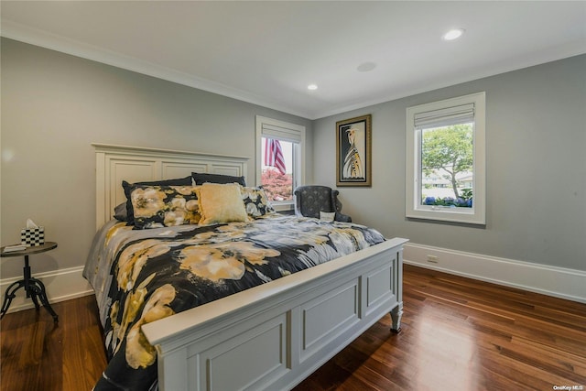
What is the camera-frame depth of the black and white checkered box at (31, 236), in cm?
204.5
